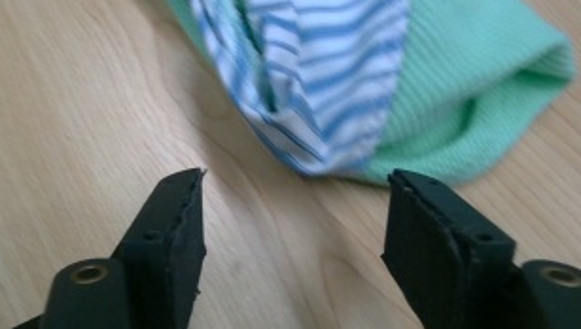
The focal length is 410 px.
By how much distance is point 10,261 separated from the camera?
0.330 ft

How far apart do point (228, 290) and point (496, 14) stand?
125 millimetres

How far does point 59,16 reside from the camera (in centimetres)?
13.4

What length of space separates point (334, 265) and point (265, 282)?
2.1 centimetres

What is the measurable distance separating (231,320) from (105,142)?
64mm

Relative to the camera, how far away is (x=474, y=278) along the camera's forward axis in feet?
0.23

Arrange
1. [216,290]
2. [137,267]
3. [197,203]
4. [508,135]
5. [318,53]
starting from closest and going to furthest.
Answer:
[137,267], [197,203], [216,290], [318,53], [508,135]

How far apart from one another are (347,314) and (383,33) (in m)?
0.09

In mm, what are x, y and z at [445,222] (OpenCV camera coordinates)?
(28, 11, 78)

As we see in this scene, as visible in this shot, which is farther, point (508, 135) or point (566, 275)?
point (508, 135)

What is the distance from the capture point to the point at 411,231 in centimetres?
8.8

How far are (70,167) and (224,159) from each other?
4.5 cm

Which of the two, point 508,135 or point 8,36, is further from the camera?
point 508,135

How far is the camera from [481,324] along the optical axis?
2.87 inches

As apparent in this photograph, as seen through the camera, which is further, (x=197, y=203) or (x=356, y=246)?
(x=356, y=246)

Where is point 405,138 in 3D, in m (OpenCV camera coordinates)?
(0.037, -0.008, 0.135)

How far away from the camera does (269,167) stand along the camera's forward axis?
0.13m

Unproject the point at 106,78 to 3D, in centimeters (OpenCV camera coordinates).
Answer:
(-5.9, -2.8, 12.9)

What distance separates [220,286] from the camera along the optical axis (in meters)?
0.11

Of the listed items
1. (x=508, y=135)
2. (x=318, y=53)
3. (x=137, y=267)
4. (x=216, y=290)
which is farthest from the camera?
(x=508, y=135)

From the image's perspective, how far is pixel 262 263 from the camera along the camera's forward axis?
0.384ft

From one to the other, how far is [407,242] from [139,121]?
0.282 ft

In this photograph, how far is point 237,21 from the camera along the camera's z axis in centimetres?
11.0
